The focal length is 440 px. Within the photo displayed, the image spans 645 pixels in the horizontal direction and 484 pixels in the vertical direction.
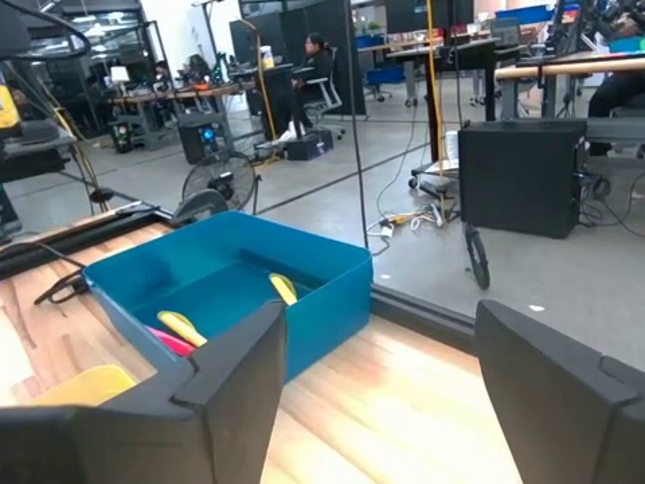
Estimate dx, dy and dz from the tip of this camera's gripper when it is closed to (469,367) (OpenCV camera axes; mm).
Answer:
(98, 78, 222)

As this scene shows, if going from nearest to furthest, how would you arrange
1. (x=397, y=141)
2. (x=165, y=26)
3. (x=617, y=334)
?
1. (x=617, y=334)
2. (x=397, y=141)
3. (x=165, y=26)

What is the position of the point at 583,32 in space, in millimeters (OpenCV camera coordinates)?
(1531, -1224, 2474)

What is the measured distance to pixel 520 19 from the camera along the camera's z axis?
195.55 inches

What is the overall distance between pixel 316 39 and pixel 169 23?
1.828m

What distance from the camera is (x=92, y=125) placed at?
18.851 feet

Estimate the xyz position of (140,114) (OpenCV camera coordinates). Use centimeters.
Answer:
(-231.2, -161.6, 565.5)

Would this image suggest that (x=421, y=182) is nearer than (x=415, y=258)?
No

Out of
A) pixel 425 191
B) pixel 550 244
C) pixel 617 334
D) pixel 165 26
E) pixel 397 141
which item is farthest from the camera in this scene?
pixel 165 26

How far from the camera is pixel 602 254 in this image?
2075mm

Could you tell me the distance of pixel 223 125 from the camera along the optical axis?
556.4 centimetres

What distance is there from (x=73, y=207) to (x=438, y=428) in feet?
14.427

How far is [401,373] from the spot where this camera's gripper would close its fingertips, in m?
0.249

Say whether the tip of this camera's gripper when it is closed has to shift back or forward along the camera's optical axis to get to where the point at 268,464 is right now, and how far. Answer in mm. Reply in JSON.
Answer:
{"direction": "forward", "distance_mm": 173}

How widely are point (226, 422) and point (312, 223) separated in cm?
305.3

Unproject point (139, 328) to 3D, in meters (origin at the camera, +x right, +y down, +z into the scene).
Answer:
(-0.143, 0.068, 0.346)

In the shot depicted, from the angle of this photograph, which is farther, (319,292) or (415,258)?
(415,258)

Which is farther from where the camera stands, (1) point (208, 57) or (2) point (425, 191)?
(1) point (208, 57)

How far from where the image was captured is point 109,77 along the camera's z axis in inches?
213.73

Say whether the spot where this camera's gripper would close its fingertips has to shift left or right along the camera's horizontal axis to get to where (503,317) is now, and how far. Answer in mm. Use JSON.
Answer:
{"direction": "right", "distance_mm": 23}

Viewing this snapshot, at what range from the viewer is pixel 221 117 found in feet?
18.197

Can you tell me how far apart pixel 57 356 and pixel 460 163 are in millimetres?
2317

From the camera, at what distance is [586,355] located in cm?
7.3

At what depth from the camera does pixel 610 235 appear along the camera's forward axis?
221.9 centimetres

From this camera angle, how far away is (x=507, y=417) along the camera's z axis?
88 millimetres

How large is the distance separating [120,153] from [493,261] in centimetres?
555.2

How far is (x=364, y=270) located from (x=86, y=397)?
0.220 m
